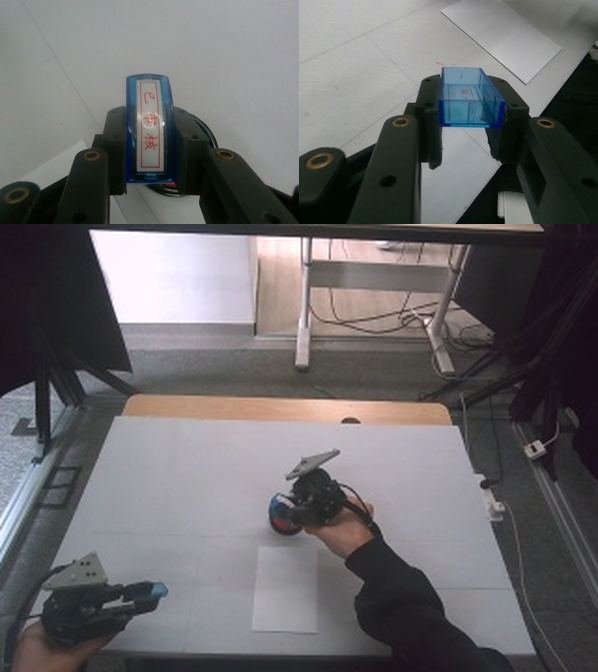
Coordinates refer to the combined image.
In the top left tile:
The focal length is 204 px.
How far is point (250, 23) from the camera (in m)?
0.221
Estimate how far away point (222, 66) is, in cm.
20.1
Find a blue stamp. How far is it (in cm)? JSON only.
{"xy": [150, 128], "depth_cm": 8.8}
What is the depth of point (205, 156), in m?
0.074
